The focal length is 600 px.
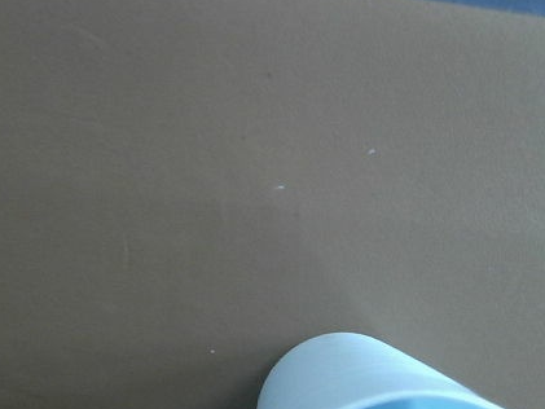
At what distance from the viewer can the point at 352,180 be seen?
0.208m

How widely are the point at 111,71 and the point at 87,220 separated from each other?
0.165 ft

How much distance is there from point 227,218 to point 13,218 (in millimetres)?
71

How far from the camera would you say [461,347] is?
8.43 inches

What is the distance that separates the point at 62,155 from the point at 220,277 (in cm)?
6.7

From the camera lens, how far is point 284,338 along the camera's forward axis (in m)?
0.209

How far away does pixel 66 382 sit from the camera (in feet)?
0.666

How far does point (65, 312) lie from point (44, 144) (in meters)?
0.057

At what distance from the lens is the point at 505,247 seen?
214 mm

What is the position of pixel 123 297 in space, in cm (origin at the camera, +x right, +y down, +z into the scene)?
(-5.1, 3.2, 20.3)

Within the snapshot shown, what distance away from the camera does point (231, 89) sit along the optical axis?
0.667ft

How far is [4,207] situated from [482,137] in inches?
6.46

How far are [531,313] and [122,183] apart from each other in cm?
15.1

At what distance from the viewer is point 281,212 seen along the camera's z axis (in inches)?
8.13

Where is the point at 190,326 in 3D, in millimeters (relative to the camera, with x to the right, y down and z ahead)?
(-28, 42, 206)

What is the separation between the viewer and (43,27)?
0.197 meters

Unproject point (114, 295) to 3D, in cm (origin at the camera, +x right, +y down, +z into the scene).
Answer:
(-5.4, 3.1, 20.3)

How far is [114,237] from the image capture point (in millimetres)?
202
